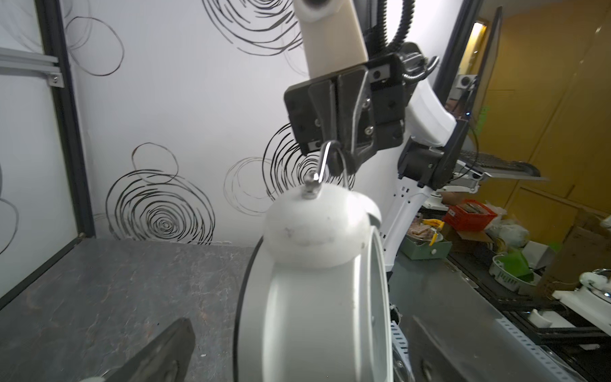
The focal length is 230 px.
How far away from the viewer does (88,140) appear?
606 millimetres

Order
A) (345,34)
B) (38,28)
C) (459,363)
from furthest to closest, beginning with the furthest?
(38,28) → (345,34) → (459,363)

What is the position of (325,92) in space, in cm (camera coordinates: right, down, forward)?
(1.5, -7.0, 17.6)

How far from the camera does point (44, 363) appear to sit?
0.351 meters

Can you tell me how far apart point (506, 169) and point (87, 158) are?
127.2cm

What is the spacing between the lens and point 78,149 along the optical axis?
0.593m

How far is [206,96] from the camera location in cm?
62.4

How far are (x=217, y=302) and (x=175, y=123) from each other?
18.22 inches

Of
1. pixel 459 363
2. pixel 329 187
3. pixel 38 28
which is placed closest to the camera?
pixel 459 363

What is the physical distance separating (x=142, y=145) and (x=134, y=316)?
42.1cm

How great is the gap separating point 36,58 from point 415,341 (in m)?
0.779

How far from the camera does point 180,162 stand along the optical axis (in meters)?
0.668

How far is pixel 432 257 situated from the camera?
0.871m

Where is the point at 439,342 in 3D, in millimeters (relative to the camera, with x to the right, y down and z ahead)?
(44, 47, 75)

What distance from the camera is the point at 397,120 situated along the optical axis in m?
0.206

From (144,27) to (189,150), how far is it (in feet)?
0.947

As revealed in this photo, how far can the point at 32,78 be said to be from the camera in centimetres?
48.7

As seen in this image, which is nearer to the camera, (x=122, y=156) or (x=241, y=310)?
(x=241, y=310)

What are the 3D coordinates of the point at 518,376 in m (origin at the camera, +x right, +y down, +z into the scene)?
(0.475, 0.387, 0.506)

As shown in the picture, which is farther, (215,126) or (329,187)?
(215,126)

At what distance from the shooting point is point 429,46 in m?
0.690

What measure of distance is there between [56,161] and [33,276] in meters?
0.261

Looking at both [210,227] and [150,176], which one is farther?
[210,227]
